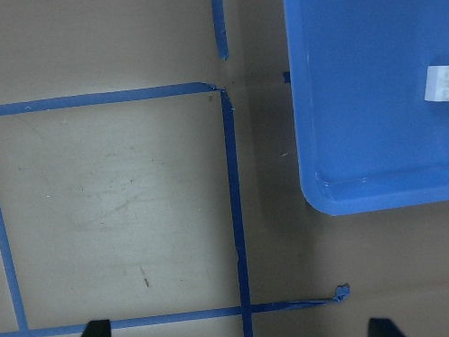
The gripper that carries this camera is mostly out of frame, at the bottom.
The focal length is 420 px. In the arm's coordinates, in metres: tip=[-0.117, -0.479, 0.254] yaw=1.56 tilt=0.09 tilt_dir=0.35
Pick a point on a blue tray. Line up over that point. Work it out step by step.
Blue tray: pixel (372, 18)
Going straight down, the gripper lands at: (215, 180)
Error right in the image ≈ 0.149 m
Error up in the image ≈ 0.150 m
Image right, in the arm's axes = (cos(yaw), sin(yaw)) = (cos(1.56), sin(1.56)) = (0.011, 1.000)
Image up, in the arm's axes = (-sin(yaw), cos(yaw)) = (-1.000, 0.011)
Move = error right * image right + error up * image up = 0.149 * (0.011, 1.000) + 0.150 * (-1.000, 0.011) = (-0.148, 0.151) m
Goal = tip + move = (-0.117, -0.479) + (-0.148, 0.151) = (-0.265, -0.328) m
Distance to move = sqrt((-0.148)^2 + 0.151^2) = 0.211 m
Lined up before moving (within 0.02 m)? 0.211 >= 0.02, so no
